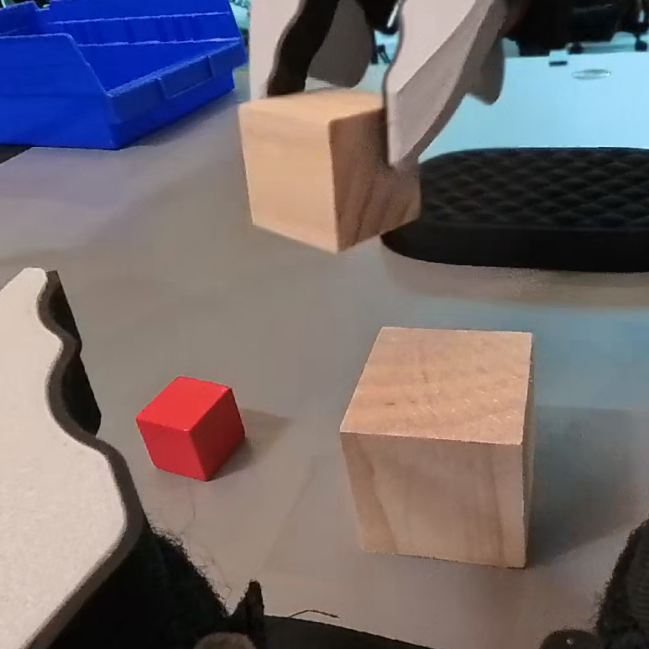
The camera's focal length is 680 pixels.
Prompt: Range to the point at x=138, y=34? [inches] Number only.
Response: 30.2

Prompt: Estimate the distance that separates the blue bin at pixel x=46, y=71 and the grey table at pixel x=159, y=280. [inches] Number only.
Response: 11.9

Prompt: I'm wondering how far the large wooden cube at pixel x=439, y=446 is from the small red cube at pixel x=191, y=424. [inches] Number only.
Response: 3.9

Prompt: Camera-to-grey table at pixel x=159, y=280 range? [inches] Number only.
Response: 15.5

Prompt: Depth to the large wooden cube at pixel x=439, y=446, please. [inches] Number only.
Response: 7.1

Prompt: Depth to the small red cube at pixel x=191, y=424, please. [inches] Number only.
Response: 9.6

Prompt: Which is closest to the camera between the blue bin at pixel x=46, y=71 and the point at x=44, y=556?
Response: point at x=44, y=556

